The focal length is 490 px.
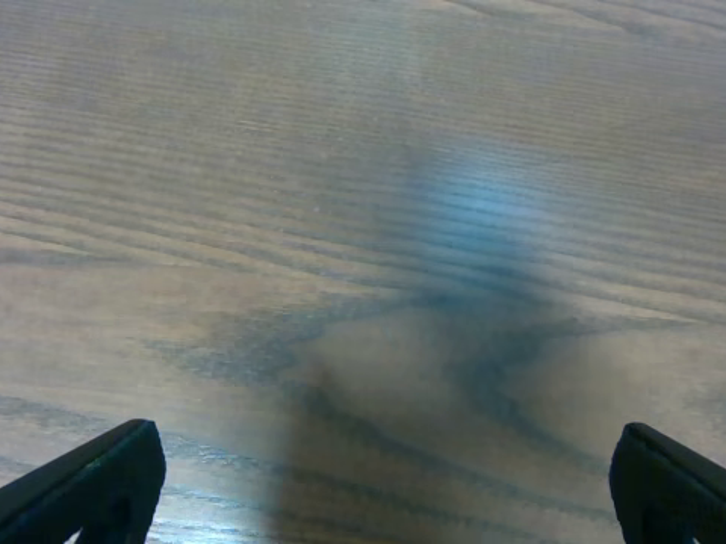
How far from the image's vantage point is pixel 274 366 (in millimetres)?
199

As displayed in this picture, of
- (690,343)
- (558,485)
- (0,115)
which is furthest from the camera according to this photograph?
(0,115)

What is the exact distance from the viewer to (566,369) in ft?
0.659

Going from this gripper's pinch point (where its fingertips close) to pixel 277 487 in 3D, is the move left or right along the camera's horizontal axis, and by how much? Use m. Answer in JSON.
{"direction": "left", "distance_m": 0.034}

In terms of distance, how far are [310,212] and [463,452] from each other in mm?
123

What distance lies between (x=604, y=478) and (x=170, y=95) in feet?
0.867

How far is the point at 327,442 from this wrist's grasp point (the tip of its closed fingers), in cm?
10.0

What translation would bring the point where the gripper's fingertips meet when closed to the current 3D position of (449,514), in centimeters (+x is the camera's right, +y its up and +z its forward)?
(2.9, -5.6, 8.4)

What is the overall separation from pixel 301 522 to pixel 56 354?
0.118 m

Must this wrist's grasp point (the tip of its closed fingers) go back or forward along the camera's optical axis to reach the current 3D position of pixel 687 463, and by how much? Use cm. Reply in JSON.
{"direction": "back", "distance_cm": 2.3}

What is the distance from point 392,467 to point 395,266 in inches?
3.28

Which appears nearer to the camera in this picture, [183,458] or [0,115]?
[183,458]

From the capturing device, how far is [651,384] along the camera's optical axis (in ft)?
0.652

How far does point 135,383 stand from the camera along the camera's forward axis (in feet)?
0.643

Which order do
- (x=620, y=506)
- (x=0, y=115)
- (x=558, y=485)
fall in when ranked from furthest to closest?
(x=0, y=115)
(x=558, y=485)
(x=620, y=506)

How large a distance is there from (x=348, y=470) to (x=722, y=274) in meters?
0.191

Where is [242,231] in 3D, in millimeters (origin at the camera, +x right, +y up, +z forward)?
(-54, 18, 223)

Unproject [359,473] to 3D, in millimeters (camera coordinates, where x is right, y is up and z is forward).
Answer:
(-1, -76, 184)

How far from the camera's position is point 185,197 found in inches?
9.04

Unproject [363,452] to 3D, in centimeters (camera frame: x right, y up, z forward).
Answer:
(0.0, -6.9, 18.7)

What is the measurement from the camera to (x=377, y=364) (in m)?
0.200

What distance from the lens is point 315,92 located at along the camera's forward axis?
25.6cm

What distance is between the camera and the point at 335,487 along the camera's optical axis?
0.598 ft

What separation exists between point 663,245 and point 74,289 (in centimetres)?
26.4

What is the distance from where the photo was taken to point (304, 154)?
24.1cm

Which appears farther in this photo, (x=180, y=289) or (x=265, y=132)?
(x=265, y=132)

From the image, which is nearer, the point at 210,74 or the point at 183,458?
the point at 183,458
